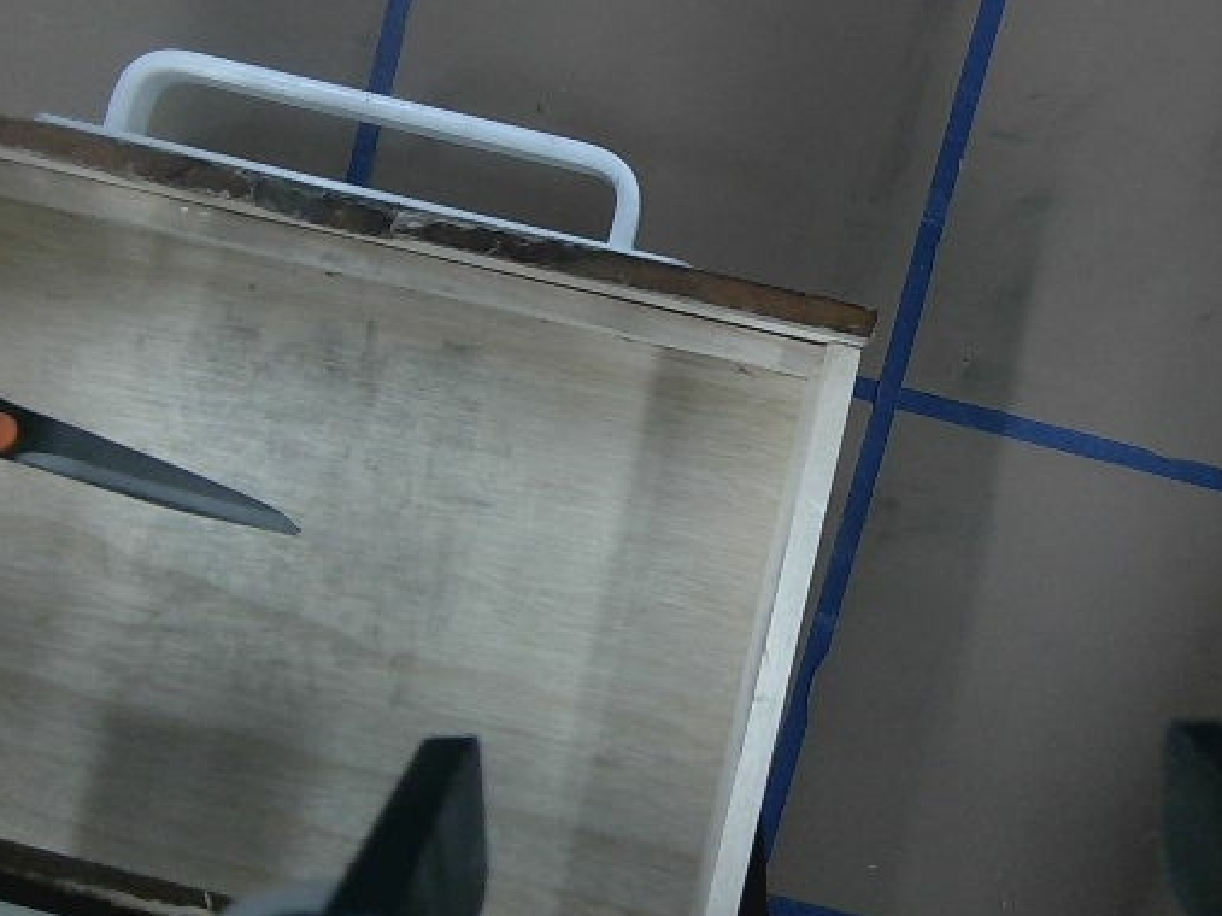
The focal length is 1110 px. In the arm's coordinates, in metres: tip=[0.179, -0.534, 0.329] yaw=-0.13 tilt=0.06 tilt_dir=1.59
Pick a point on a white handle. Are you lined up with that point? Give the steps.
White handle: pixel (157, 71)
Spot straight below the gripper: (778, 503)
Gap right in the image ≈ -0.196 m
Gap up in the image ≈ 0.142 m
Image right, in the arm's axes = (cos(yaw), sin(yaw)) = (cos(-0.13), sin(-0.13)) = (0.992, -0.130)
Image up, in the arm's axes = (-sin(yaw), cos(yaw)) = (0.130, 0.992)
Move = gap right × image right + gap up × image up = -0.196 × (0.992, -0.130) + 0.142 × (0.130, 0.992) = (-0.176, 0.166) m
New position = tip + move = (0.179, -0.534) + (-0.176, 0.166) = (0.003, -0.368) m
Distance to move = √((-0.176)² + 0.166²) = 0.242 m
Lined up (within 0.02 m)? 0.242 ≥ 0.02, so no
